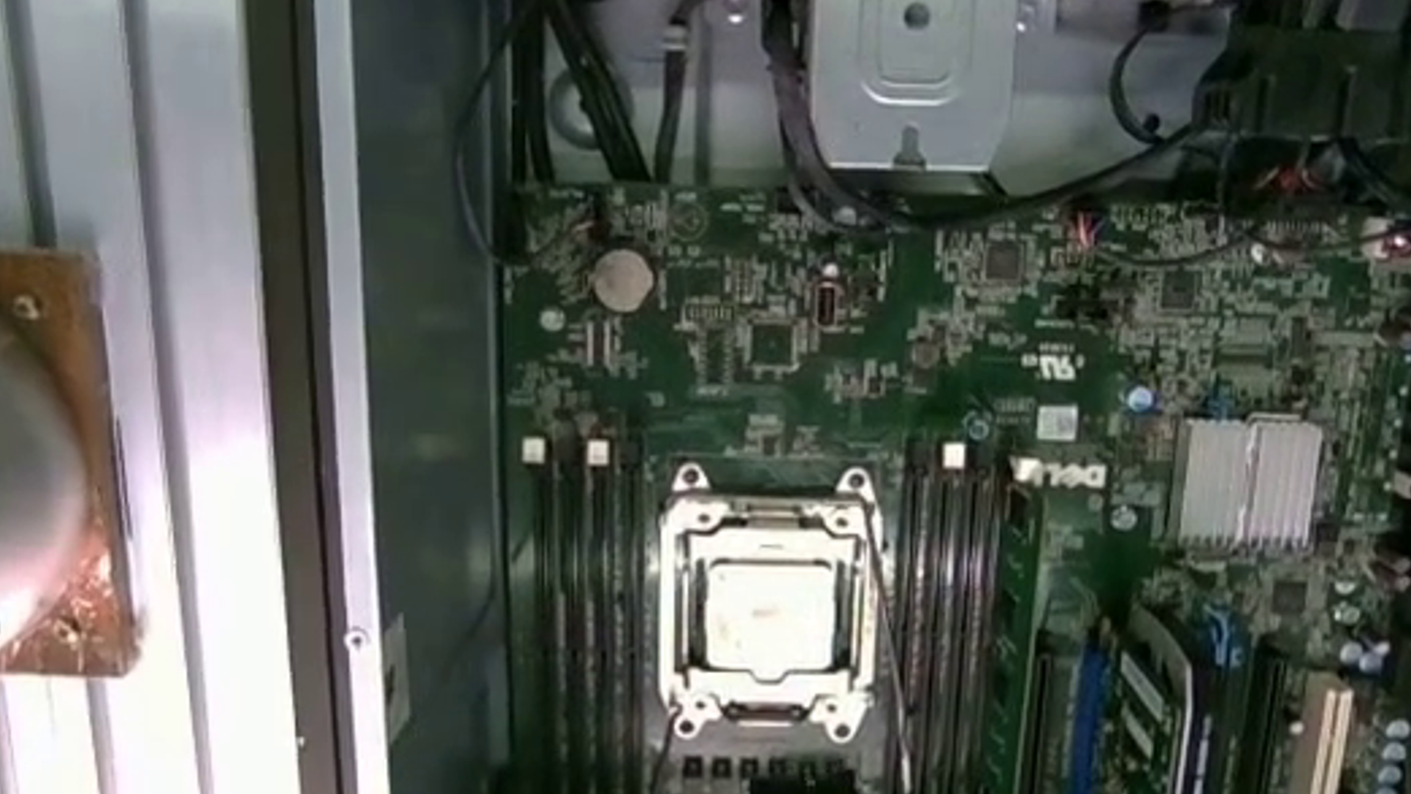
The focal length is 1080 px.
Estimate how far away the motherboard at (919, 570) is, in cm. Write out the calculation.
True size ~ 31.0 cm
Edges: (509, 555), (1399, 588)
Apparent size = sqrt((1399 - 509)**2 + (588 - 555)**2) = 891 px
Depth = focal length * true size / apparent size = 1080 * 31.0 / 891 = 37.6 cm
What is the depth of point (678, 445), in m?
0.363
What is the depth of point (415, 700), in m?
0.279
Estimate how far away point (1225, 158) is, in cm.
33.3
